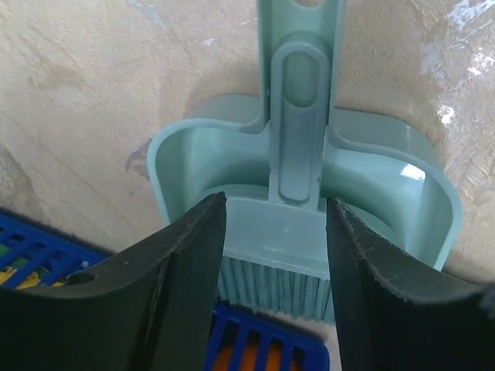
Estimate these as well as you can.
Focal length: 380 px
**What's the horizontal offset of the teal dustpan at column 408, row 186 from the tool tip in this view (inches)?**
right by 2.4

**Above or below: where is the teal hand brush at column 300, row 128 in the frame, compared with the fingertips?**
above

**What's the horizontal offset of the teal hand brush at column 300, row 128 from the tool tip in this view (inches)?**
right by 0.4

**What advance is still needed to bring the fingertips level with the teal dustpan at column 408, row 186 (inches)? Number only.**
0.9

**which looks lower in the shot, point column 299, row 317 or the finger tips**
point column 299, row 317

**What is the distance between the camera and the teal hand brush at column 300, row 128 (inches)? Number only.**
5.8

